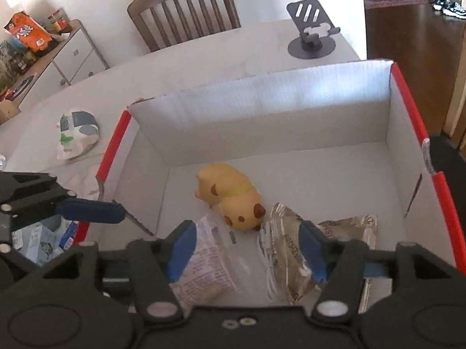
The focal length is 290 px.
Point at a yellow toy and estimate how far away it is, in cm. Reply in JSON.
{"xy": [228, 191], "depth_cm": 26.6}
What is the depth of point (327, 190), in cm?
28.9
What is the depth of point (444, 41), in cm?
151.2
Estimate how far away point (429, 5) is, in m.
1.821
